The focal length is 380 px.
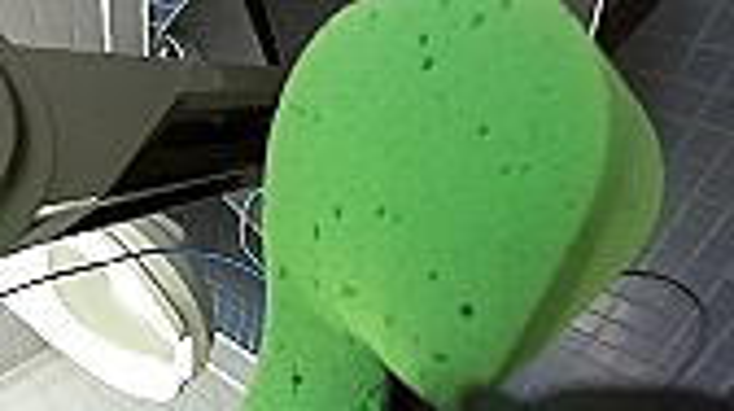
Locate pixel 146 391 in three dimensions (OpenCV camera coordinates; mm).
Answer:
(-455, 395, 821)

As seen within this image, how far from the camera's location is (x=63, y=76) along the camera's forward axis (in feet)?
0.61

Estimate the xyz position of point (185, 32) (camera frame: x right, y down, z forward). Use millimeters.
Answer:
(-277, -286, 616)

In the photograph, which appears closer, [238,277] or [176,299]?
[176,299]

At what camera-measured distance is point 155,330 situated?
0.87 m

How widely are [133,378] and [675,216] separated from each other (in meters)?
1.10

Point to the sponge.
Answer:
(439, 198)

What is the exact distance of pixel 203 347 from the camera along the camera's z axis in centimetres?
73.8

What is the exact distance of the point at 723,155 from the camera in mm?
573

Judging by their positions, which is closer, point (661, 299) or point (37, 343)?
point (661, 299)

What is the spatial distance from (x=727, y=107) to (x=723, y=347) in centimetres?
39.8

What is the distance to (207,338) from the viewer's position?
0.74 meters

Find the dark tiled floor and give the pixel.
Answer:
(683, 98)

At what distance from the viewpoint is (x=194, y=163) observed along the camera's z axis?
0.800 feet

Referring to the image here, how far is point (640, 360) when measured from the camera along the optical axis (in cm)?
71.2

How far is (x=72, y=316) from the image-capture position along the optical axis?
88.5 cm

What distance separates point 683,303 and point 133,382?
109.5 centimetres

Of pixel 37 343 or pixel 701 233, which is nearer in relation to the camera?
pixel 701 233

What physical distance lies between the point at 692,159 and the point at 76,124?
2.547 feet
